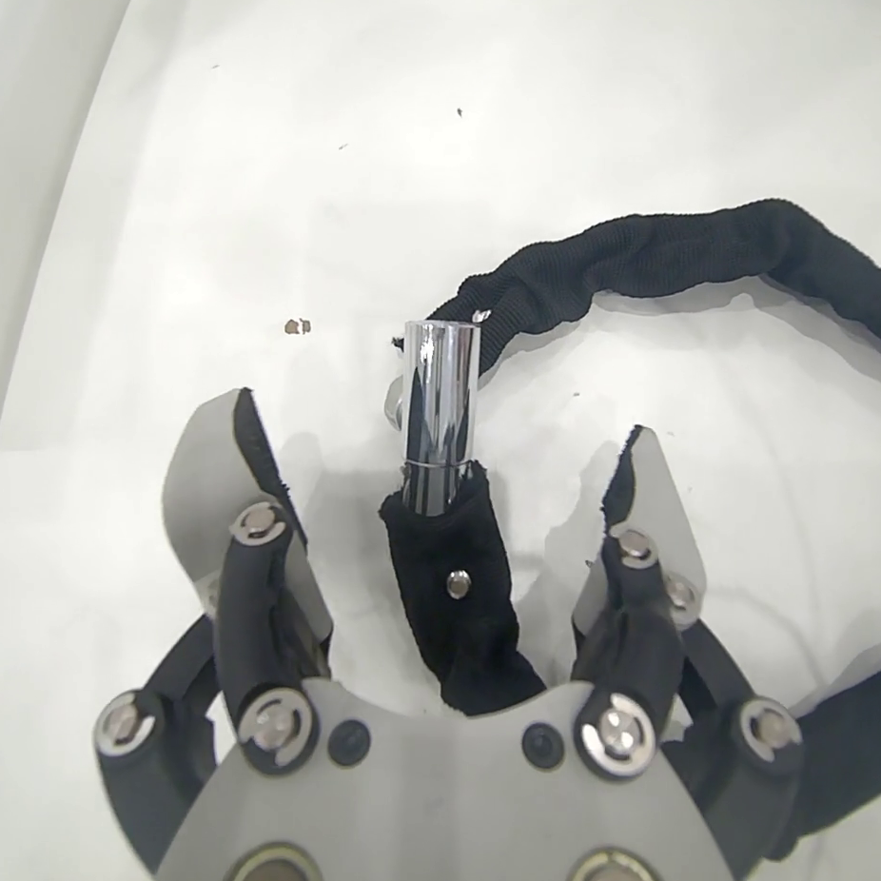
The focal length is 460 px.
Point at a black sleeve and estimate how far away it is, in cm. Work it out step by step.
Position in the image: (462, 609)
Opposite edges: (405, 609), (510, 580)
Span in pixels = sqrt((510 - 405)^2 + (609 - 580)^2) = 109 px
Physical span: about 2.8 cm
Depth = focal length * physical span / span in pixels = 460 * 2.8 / 109 = 11.8 cm
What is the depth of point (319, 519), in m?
0.144
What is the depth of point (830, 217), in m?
0.154
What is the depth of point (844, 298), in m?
0.132
